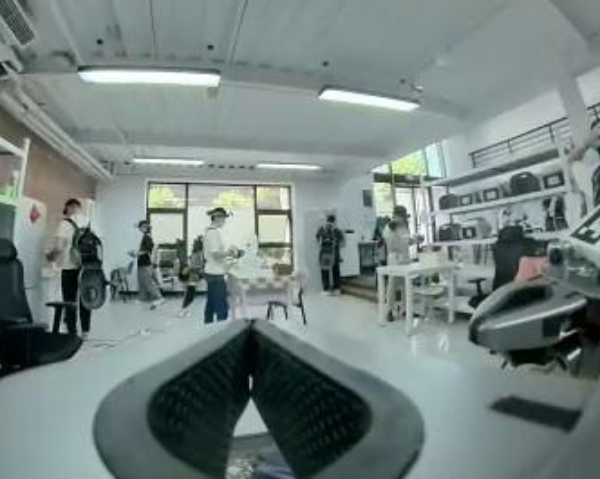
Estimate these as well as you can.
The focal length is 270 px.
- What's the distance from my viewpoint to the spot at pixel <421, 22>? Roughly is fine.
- Roughly 187cm.
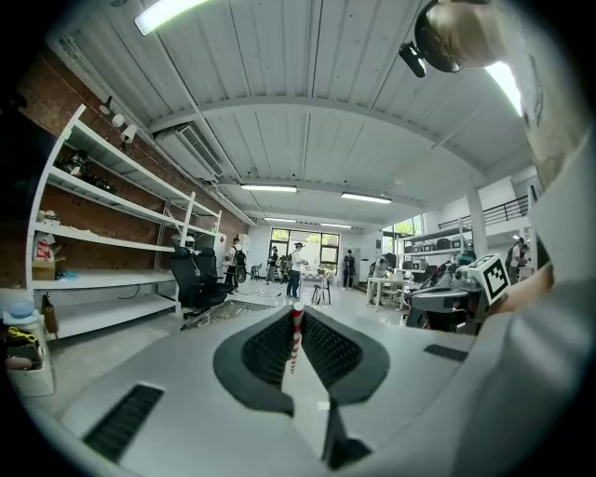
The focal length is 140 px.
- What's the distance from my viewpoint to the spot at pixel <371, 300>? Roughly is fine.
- Roughly 358cm.
